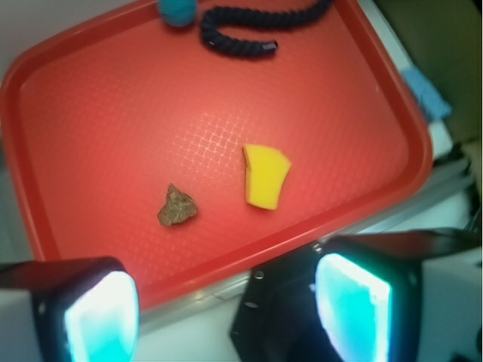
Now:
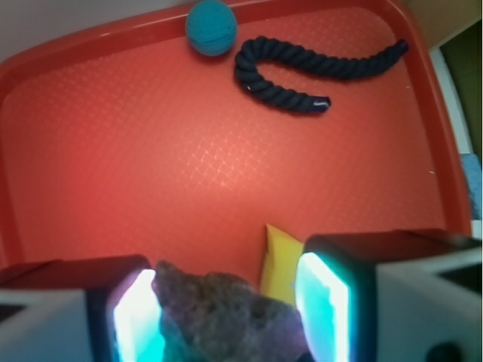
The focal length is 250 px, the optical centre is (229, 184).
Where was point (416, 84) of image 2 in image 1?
[348, 23]
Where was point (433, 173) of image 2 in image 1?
[380, 91]
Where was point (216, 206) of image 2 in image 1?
[198, 139]
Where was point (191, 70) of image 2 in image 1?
[166, 40]
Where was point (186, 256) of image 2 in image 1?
[179, 183]
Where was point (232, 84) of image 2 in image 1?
[200, 46]
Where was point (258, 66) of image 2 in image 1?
[217, 28]
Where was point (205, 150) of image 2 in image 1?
[184, 97]
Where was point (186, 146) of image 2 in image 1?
[169, 97]
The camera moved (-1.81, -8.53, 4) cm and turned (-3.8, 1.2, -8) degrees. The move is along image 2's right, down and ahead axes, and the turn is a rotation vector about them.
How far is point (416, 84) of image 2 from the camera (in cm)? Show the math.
In image 1: (348, 23)
Lens distortion: too large to triangulate
Depth by eye ≈ 21.1 cm
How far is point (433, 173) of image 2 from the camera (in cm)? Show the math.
In image 1: (380, 91)
Lens distortion: too large to triangulate
Depth by eye ≈ 21.4 cm
